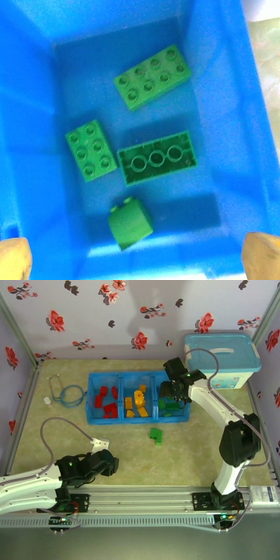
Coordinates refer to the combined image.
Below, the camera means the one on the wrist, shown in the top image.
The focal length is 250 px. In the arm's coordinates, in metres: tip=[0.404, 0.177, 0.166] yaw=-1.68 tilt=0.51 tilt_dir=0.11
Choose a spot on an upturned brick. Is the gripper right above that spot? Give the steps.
Upturned brick: at (157, 158)
Where the gripper would land: (154, 196)
Gap right in the picture ≈ 0.004 m
Gap up in the picture ≈ 0.035 m
Picture right, in the arm's axes = (cos(yaw), sin(yaw)) = (cos(-1.68), sin(-1.68)) = (-0.109, -0.994)
Picture up, in the arm's axes = (-sin(yaw), cos(yaw)) = (0.994, -0.109)
Move = gap right × picture right + gap up × picture up = 0.004 × (-0.109, -0.994) + 0.035 × (0.994, -0.109) = (0.034, -0.008) m
Goal = tip + move = (0.404, 0.177) + (0.034, -0.008) = (0.438, 0.169) m
Length of the move = √(0.034² + (-0.008)²) = 0.035 m
Lined up (within 0.02 m)? 0.035 ≥ 0.02, so no
